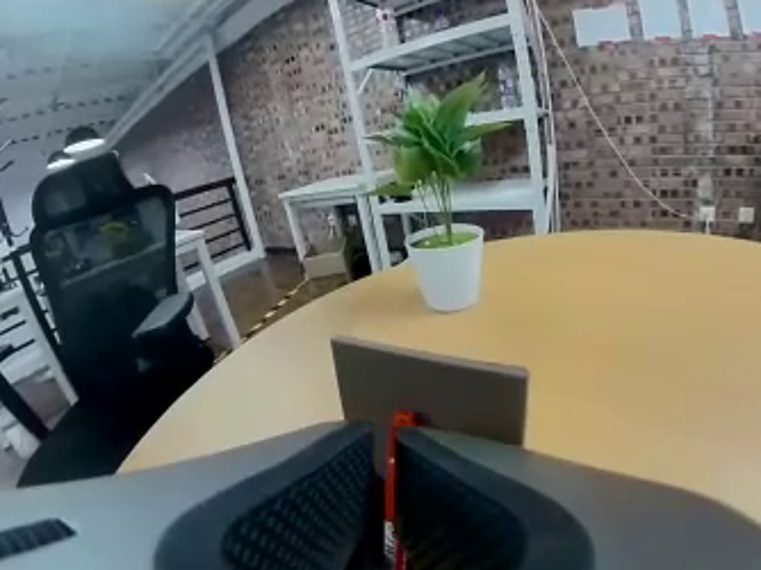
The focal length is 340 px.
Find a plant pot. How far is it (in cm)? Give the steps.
Position in the image: (445, 265)
Opposite edges: (413, 267), (479, 267)
Apparent span = 479 - 413 = 66 px
True span ≈ 8.6 cm
Depth = focal length * true span / apparent span = 340 * 8.6 / 66 = 44.3 cm
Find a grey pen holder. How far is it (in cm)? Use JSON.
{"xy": [431, 388], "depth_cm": 11.4}
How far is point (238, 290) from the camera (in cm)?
290.1
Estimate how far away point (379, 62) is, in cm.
167.6
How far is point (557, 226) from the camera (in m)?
1.937
